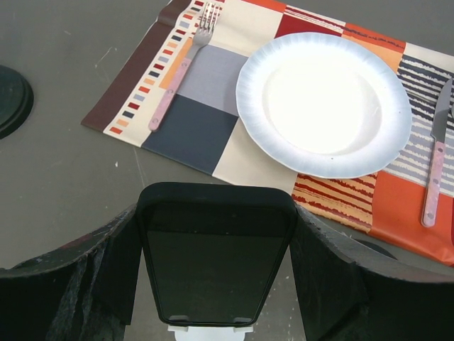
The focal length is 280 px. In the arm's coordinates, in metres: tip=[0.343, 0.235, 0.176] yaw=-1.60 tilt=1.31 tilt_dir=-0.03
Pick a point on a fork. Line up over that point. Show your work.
Fork: pixel (181, 67)
Where the gripper would land: (220, 210)
Error right in the picture ≈ -0.053 m
Error up in the picture ≈ 0.240 m
Picture right, in the arm's axes = (cos(yaw), sin(yaw)) = (cos(-1.60), sin(-1.60)) = (-0.029, -1.000)
Picture up, in the arm's axes = (-sin(yaw), cos(yaw)) = (1.000, -0.029)
Move = error right × picture right + error up × picture up = -0.053 × (-0.029, -1.000) + 0.240 × (1.000, -0.029) = (0.242, 0.046) m
Target = tip + move = (0.343, 0.235) + (0.242, 0.046) = (0.585, 0.281) m
Distance to move = √(0.242² + 0.046²) = 0.246 m
Lined up already (within 0.02 m)? 0.246 ≥ 0.02, so no
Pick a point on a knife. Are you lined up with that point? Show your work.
Knife: pixel (434, 163)
Where the gripper would land: (220, 210)
Error right in the picture ≈ 0.265 m
Error up in the picture ≈ 0.109 m
Picture right, in the arm's axes = (cos(yaw), sin(yaw)) = (cos(-1.60), sin(-1.60)) = (-0.029, -1.000)
Picture up, in the arm's axes = (-sin(yaw), cos(yaw)) = (1.000, -0.029)
Move = error right × picture right + error up × picture up = 0.265 × (-0.029, -1.000) + 0.109 × (1.000, -0.029) = (0.101, -0.268) m
Target = tip + move = (0.343, 0.235) + (0.101, -0.268) = (0.444, -0.033) m
Distance to move = √(0.101² + (-0.268)²) = 0.286 m
Lined up (within 0.02 m)? 0.286 ≥ 0.02, so no
